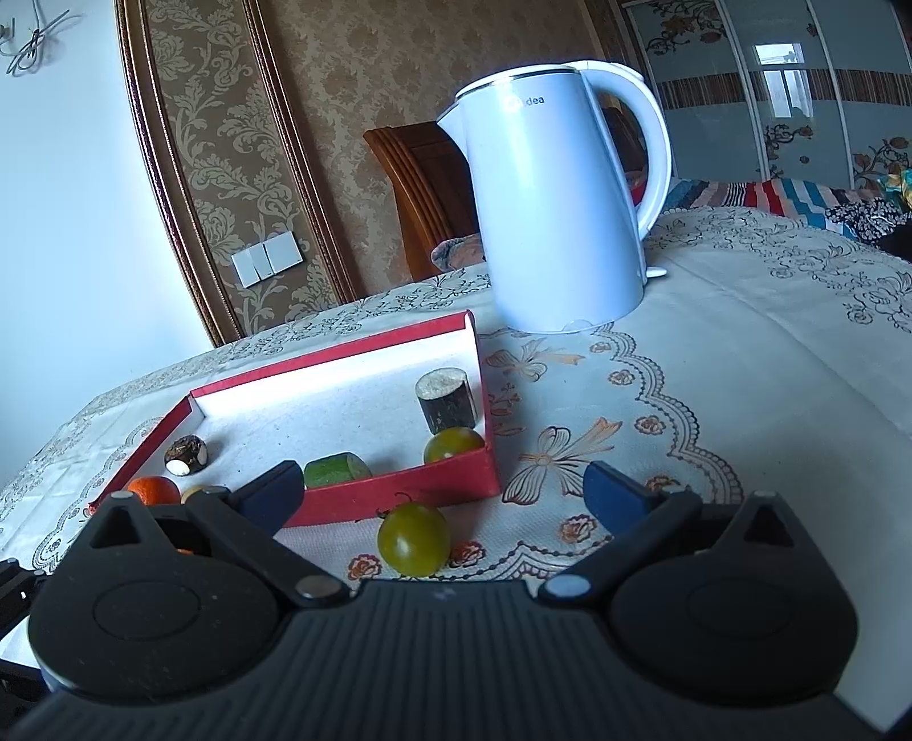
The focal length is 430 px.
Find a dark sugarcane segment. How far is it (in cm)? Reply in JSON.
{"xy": [444, 394], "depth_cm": 25.2}
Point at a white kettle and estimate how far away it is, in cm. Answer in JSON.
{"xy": [562, 224], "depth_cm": 32.9}
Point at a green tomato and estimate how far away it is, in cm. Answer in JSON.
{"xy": [413, 538], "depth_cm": 16.9}
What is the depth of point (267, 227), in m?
0.978
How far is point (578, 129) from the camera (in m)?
0.300
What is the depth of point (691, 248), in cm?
44.8
